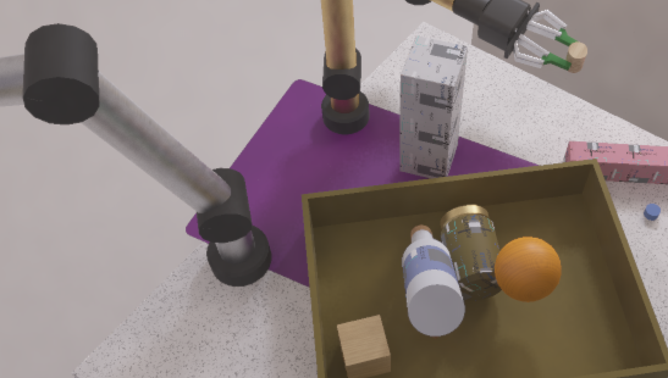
| range offset the cylinder seen at <577, 56> behind the bottle seen at <431, 284> | 22.1 cm |
| farther from viewpoint the surface at <517, 209> vs the cube seen at <364, 348> | the surface at <517, 209> |
| the surface at <642, 321> depth estimate | 87.5 cm |
| point-to-point distance the bottle seen at <431, 284>–the cube seen at <364, 348> | 14.8 cm |
| depth at the box seen at <636, 161> | 101.7 cm |
| the surface at <478, 324> z distance from camera | 94.3 cm |
